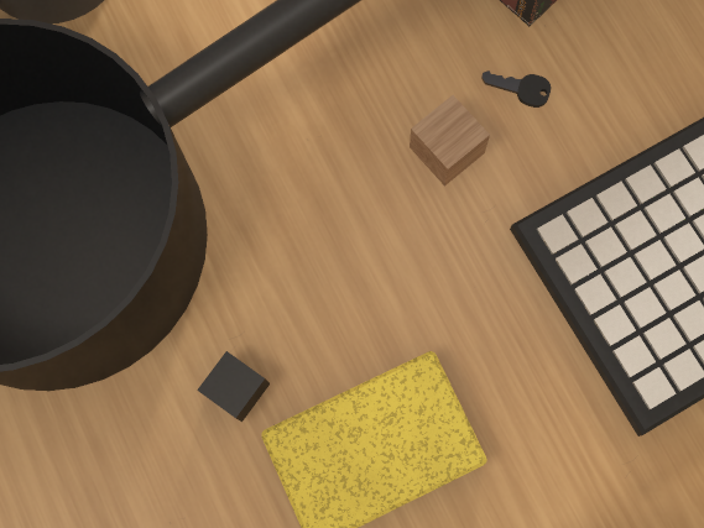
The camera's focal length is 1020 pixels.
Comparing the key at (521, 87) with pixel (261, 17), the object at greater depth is the key at (521, 87).
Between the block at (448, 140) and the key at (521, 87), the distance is 7 cm.
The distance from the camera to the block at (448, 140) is 54 cm.
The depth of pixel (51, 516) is 54 cm.
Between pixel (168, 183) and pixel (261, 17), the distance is 13 cm.
